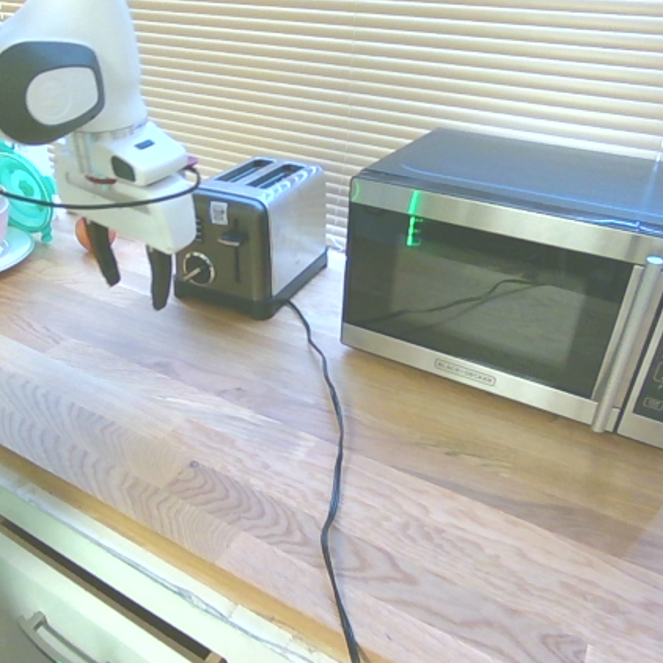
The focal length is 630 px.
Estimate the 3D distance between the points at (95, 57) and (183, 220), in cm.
17.1
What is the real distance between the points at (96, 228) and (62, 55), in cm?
24.8
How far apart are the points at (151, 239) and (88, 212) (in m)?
0.103
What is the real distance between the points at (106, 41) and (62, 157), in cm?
17.3
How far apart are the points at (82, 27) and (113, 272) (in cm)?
30.7
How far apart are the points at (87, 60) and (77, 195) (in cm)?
20.6
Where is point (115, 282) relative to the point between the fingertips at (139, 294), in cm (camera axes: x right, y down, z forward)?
-3.3, -1.6, 1.6
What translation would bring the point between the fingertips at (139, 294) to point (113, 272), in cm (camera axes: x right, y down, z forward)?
-3.3, -2.8, 0.8
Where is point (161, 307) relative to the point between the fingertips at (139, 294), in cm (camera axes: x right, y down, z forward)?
3.3, 1.6, -3.2
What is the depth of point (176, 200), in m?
0.626
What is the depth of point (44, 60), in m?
0.506
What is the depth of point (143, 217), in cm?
65.3
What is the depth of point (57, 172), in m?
0.713
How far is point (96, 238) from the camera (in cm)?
74.4
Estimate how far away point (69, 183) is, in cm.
70.9
